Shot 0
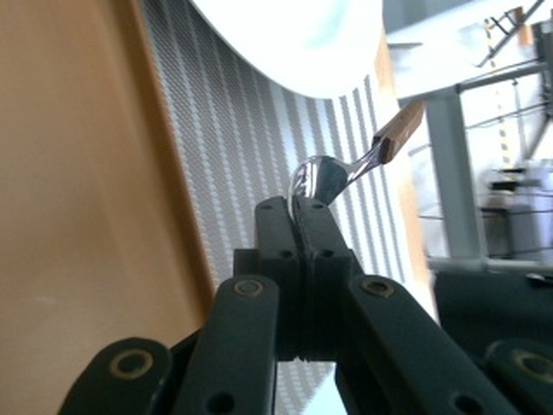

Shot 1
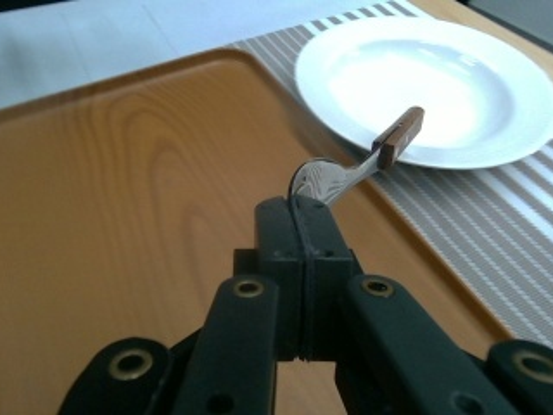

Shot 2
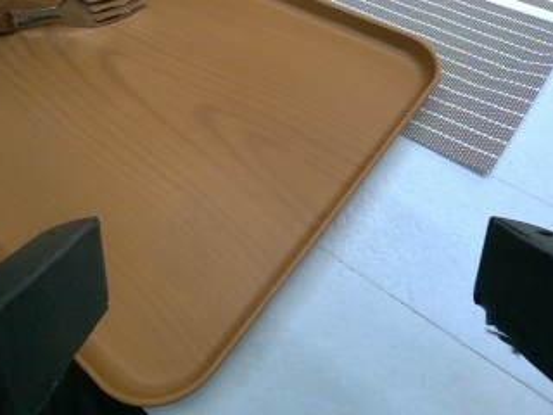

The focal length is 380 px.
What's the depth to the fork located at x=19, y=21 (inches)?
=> 11.2
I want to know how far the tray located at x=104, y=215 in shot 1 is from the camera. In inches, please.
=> 10.2
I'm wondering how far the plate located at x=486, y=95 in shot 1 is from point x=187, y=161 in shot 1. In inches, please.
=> 10.6
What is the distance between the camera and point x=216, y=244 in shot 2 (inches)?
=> 7.6
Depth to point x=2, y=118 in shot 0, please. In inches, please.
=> 4.4
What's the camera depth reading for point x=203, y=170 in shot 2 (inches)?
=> 8.4
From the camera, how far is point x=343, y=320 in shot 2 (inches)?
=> 7.0
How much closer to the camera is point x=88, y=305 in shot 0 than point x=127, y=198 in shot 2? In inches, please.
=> 3.0
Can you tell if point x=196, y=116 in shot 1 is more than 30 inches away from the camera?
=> no
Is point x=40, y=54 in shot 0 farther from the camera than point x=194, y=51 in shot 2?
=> no
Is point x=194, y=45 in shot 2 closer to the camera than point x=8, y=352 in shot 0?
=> no
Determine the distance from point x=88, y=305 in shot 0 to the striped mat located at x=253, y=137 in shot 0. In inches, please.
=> 4.6
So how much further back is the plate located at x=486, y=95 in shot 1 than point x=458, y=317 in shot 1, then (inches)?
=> 4.7
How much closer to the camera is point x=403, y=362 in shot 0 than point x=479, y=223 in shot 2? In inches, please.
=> 5.7
